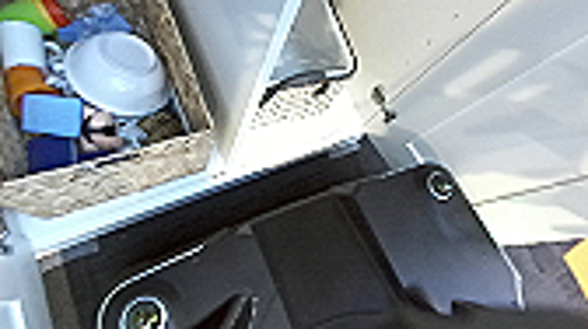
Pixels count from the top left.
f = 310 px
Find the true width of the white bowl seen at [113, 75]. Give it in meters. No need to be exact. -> 0.14 meters
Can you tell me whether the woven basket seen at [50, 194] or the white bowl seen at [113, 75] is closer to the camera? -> the woven basket
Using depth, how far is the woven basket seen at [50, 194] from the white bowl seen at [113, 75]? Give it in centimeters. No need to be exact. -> 22 centimeters
